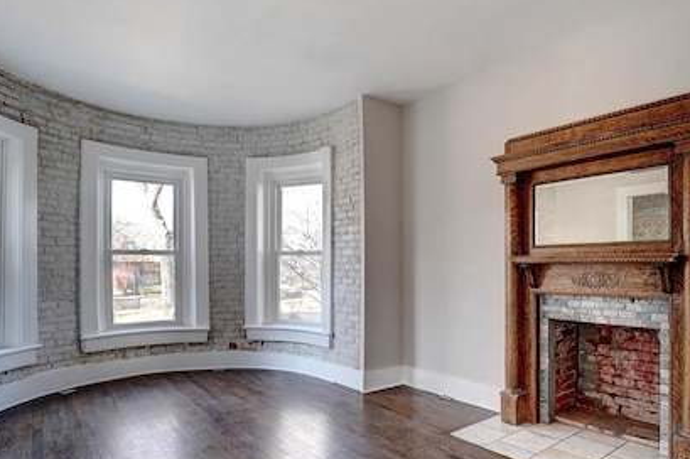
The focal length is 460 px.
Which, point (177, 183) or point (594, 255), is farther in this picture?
point (177, 183)

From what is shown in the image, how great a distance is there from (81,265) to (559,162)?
15.3 ft

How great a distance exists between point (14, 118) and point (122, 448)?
3174 millimetres

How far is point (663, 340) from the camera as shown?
268 centimetres

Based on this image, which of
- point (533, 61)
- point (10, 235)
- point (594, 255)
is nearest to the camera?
point (594, 255)

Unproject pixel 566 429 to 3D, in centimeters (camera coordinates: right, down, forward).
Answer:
(168, 152, 319)

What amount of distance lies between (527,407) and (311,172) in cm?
352

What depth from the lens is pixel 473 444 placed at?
3.03 m

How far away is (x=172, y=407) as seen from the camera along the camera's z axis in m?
4.17

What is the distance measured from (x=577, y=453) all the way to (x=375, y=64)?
3339mm

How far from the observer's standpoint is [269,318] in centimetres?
571

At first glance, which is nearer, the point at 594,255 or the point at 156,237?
the point at 594,255

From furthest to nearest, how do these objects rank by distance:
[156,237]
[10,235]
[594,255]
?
[156,237]
[10,235]
[594,255]

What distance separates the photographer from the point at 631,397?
3.22 meters

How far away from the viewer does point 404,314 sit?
4.72 meters

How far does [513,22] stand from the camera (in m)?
3.24

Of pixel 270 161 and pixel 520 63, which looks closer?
pixel 520 63

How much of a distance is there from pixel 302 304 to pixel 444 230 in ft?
6.85

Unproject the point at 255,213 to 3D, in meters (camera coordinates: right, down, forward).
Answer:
(-1.05, -0.17, 5.80)

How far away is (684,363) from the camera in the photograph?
2467 mm

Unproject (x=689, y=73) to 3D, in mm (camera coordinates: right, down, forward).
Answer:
(2159, -975, 2736)

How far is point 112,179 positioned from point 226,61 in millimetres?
2309

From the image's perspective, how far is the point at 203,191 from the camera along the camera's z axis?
5.75 m
